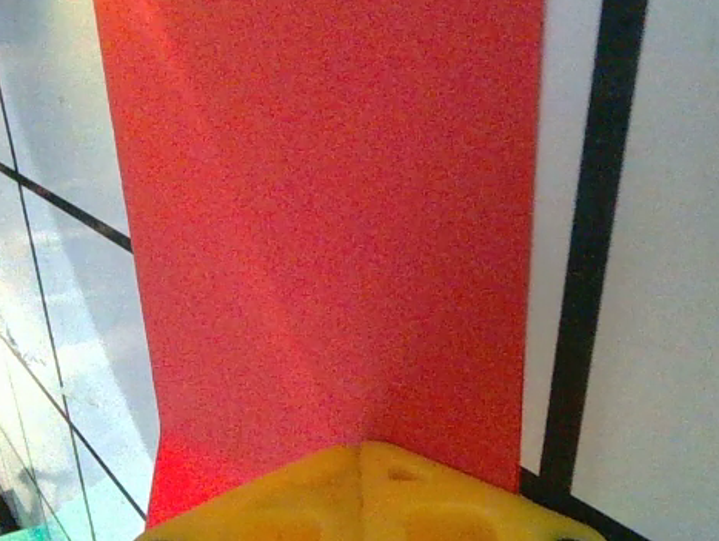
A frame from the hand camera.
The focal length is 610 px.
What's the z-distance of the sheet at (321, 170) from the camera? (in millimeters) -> 78
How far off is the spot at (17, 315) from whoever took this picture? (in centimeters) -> 23.2
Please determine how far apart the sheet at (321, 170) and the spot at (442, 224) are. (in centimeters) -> 2.0
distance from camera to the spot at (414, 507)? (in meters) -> 0.071
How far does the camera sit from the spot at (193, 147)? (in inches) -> 3.9
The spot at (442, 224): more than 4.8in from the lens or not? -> no
